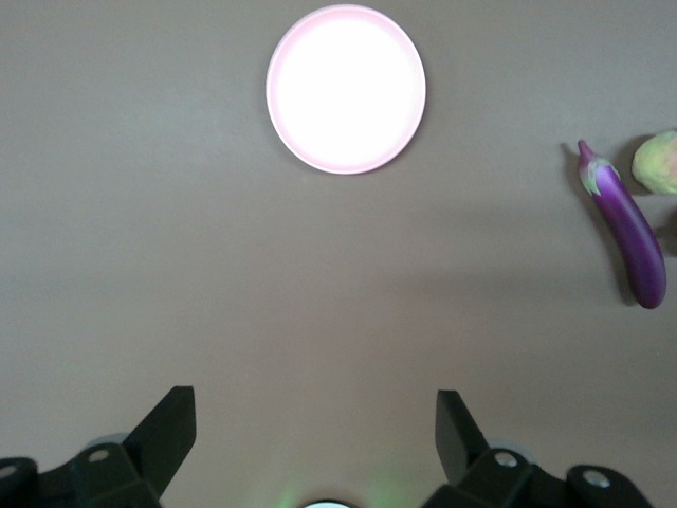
the pink plate at pixel (346,88) depth (inches)	20.7
distance the pink plate at pixel (346,88) to point (25,234) (inches)	20.2
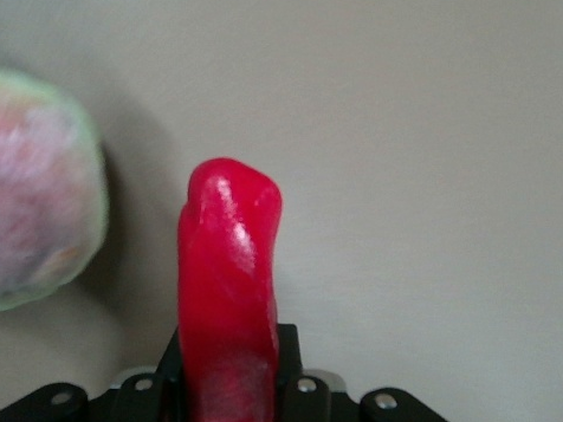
the chili at pixel (228,298) depth (inches)	4.8
distance the chili at pixel (228,298) to point (131,250) (inches)	3.1
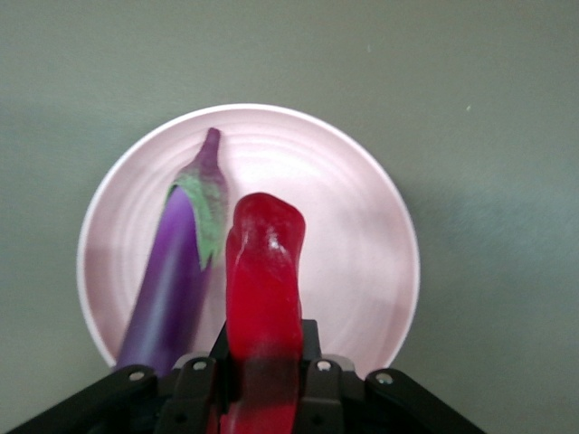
the red chili pepper at pixel (264,298) depth (inches)	4.7
distance the red chili pepper at pixel (264,298) to the purple eggplant at pixel (176,271) (inches)	3.2
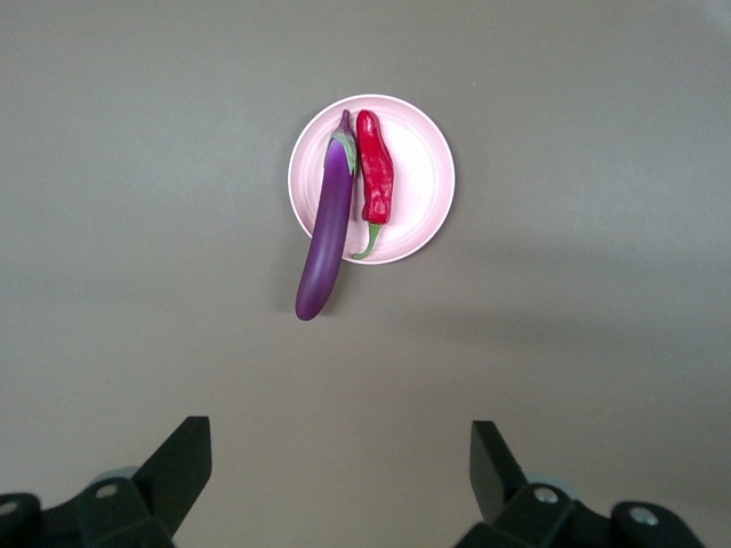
point (119,26) depth (inches)	21.0
distance the pink plate at pixel (416,171) to point (66,18) (inches)	18.2
